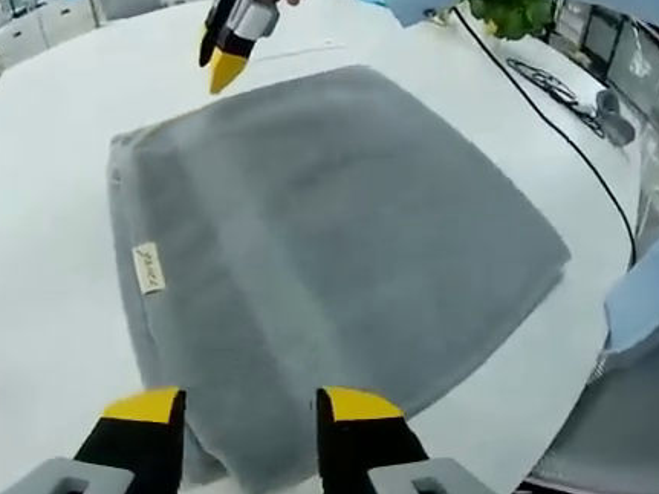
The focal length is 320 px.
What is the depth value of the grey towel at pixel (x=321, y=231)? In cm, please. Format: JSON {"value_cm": 24.3}
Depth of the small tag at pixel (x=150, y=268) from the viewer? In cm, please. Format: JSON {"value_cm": 20.3}
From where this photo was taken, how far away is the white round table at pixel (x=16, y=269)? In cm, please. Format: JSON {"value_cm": 17.7}
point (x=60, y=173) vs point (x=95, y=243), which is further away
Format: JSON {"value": "point (x=60, y=173)"}
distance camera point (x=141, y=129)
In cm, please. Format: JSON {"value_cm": 29.9}
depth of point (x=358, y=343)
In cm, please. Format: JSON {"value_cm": 19.7}
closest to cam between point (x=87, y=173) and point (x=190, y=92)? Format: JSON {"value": "point (x=87, y=173)"}
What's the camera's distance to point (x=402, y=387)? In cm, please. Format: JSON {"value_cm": 18.5}
